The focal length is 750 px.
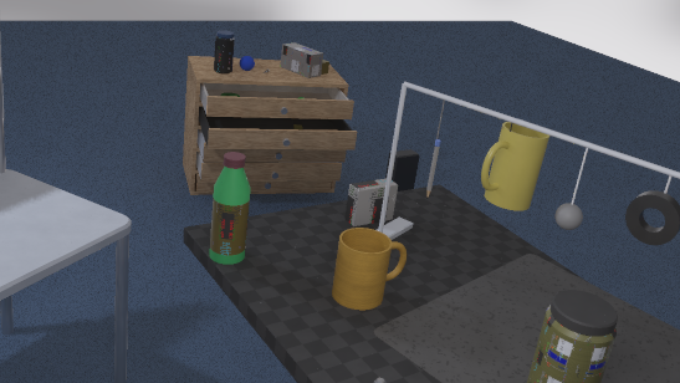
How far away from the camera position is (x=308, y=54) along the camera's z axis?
2811 millimetres

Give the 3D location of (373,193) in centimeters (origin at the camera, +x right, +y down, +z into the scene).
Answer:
(5.6, 0.3, 124.8)

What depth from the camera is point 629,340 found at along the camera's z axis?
104.4 cm

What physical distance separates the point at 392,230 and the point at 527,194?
0.263 metres

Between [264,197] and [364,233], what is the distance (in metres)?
1.877

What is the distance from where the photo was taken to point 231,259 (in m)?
1.102

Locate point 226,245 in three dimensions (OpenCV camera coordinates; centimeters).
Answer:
(-16.2, 7.8, 109.0)

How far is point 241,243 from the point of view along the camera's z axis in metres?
1.101

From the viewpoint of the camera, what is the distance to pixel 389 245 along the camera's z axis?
103.4cm

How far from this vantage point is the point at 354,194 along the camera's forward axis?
124.1 centimetres

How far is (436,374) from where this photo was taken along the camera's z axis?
0.926m

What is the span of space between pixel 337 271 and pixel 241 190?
177mm

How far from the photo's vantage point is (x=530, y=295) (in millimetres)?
1123

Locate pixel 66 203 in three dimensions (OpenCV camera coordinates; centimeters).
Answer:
(-61.3, 2.6, 171.8)

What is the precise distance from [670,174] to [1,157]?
4.916 feet

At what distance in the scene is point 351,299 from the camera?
103.2cm
